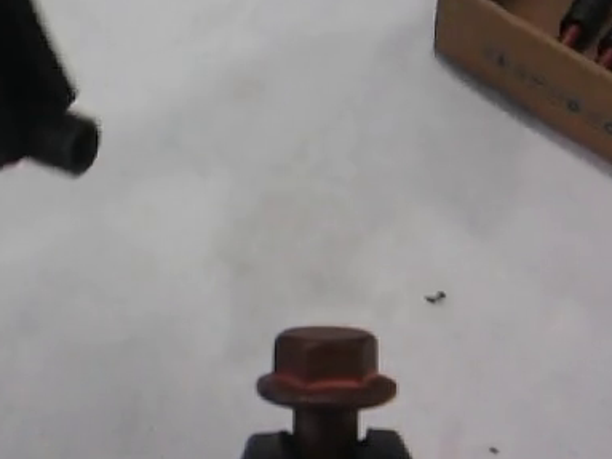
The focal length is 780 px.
Please tell me the depth of the spot at pixel (x=569, y=111) as seen from the camera. [inches] 15.3 inches
For this image, is the spot at pixel (x=144, y=339) less than 10 inches away from the camera? Yes or no? No
Checking: how far is the spot at pixel (x=481, y=440) from my camera right now in inches? 13.1 inches
In this picture, how far from the camera is the spot at pixel (x=232, y=101) in inches? 17.0 inches
Does the spot at pixel (x=157, y=323) appear deeper in the image than the spot at pixel (x=267, y=16)? Yes or no? No
Let me know the depth of the spot at pixel (x=171, y=194). [inches] 16.0 inches
Tell me how far it is between the spot at pixel (x=569, y=111) and the spot at pixel (x=144, y=339). [inches] 9.3 inches
